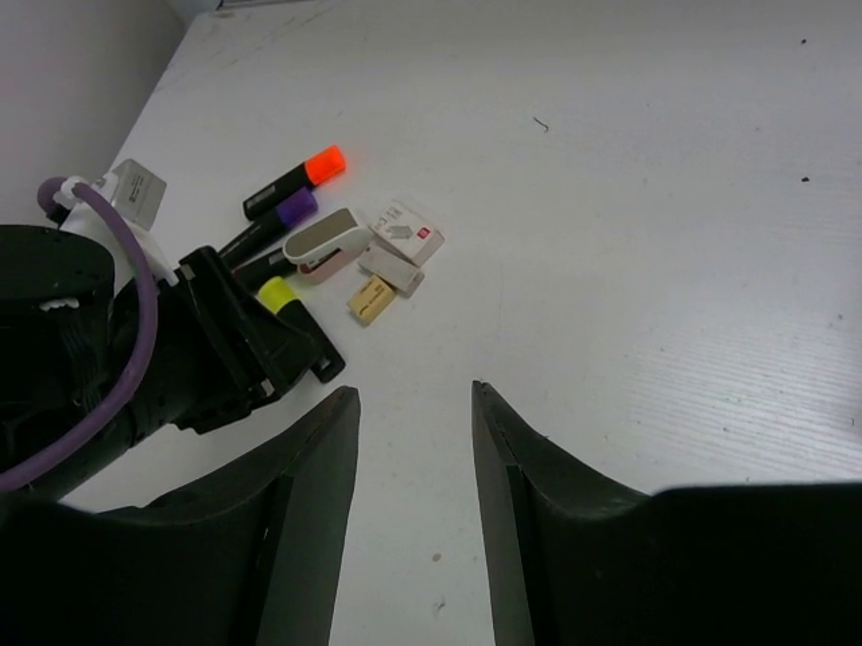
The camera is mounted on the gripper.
<question>Along the approach vector, what's the offset from the TCP to the purple cap near (301,205)? In inches, please.</question>
<answer>11.6 inches</answer>
<question>How far to the left or right of where the gripper is pointing is the tan eraser near (372,299)? In inches, please.</question>
<answer>1.6 inches left</answer>
<question>What distance lies between the yellow cap near (274,295) and the tips of the gripper? In inches, please.</question>
<answer>12.3 inches</answer>
<question>How far left/right must the TCP travel to sit in line with the purple cap near (301,205)? In inches, please.</question>
<answer>4.2 inches left</answer>
<question>Tell me whether the orange cap near (327,162) is left or right of the end effector.</question>
<answer>Left</answer>
<question>Would the gripper still be short of the tan eraser near (372,299) after advancing 20 inches in the direction it points?</question>
<answer>No</answer>
